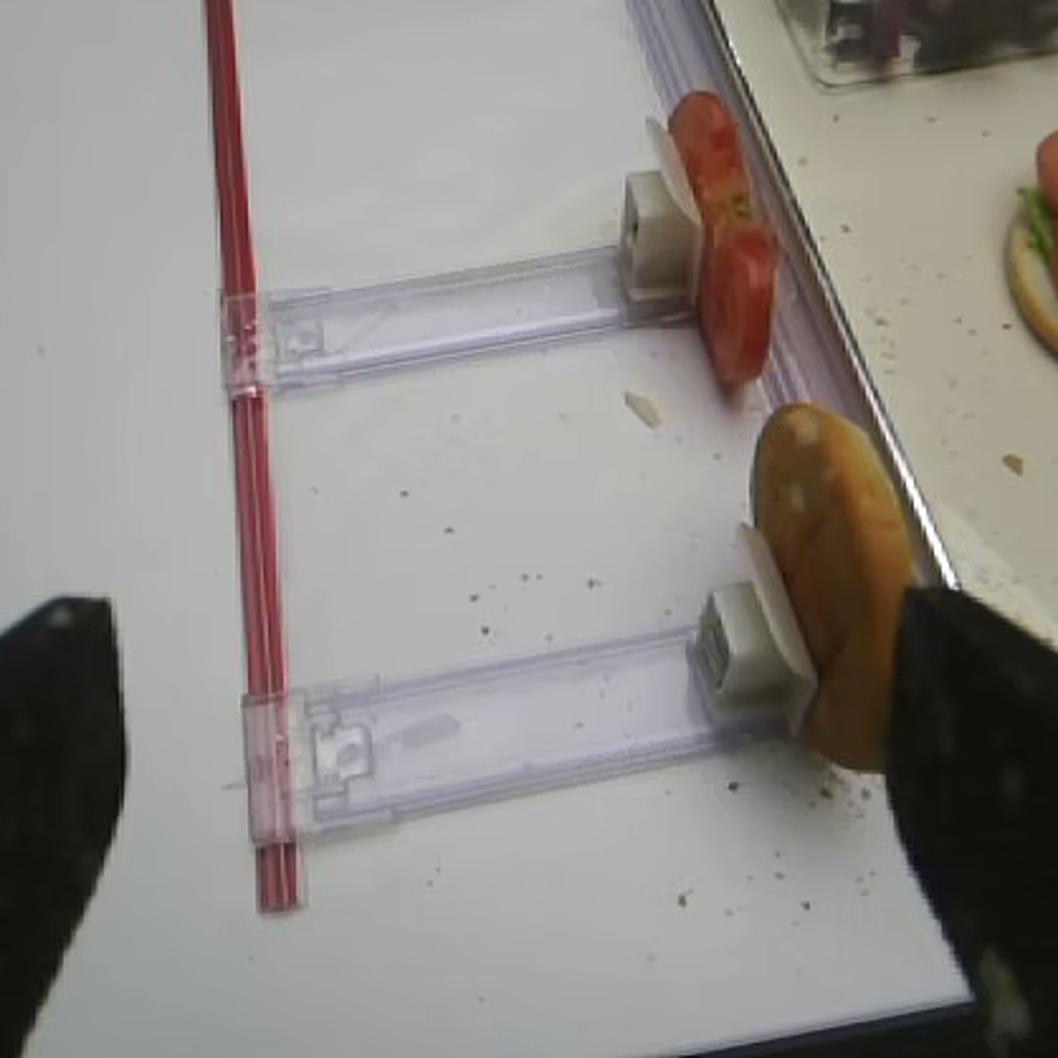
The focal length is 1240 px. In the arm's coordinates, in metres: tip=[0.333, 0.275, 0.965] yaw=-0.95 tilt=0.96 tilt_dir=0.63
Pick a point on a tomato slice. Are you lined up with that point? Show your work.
Tomato slice: at (740, 259)
Spot straight below the gripper: (513, 997)
Offset right in the picture ≈ 0.067 m
Offset up in the picture ≈ 0.181 m
Picture right, in the arm's axes = (cos(yaw), sin(yaw)) = (cos(-0.95), sin(-0.95)) = (0.582, -0.813)
Picture up, in the arm's axes = (-sin(yaw), cos(yaw)) = (0.813, 0.582)
Move = offset right × picture right + offset up × picture up = 0.067 × (0.582, -0.813) + 0.181 × (0.813, 0.582) = (0.186, 0.051) m
Goal = tip + move = (0.333, 0.275) + (0.186, 0.051) = (0.519, 0.326) m
Distance to move = √(0.186² + 0.051²) = 0.193 m
Lined up (within 0.02 m)? 0.193 ≥ 0.02, so no
